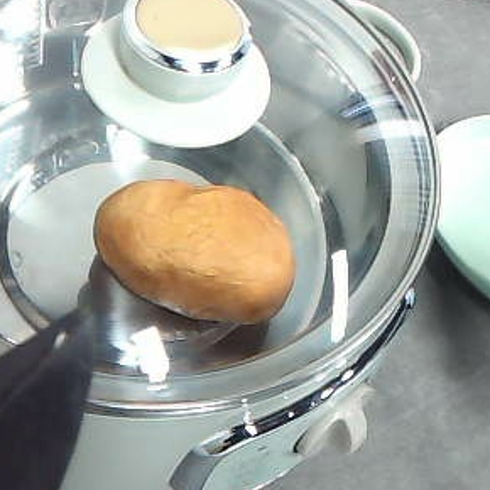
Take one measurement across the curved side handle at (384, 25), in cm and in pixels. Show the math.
Actual size ≈ 5.0 cm
Edge pixels: (364, 2), (422, 69)
Size in pixels = √((422 − 364)² + (69 − 2)²) = 89 px
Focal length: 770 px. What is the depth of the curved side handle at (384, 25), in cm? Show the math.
Distance from the camera = focal length × actual size / size in pixels = 770 × 5.0 / 89 = 43.3 cm
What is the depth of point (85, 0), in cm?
37.0
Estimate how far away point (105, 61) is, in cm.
28.5
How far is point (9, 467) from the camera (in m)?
0.096
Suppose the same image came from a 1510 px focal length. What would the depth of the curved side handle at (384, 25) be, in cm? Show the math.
Distance from the camera = focal length × actual size / size in pixels = 1510 × 5.0 / 89 = 84.8 cm
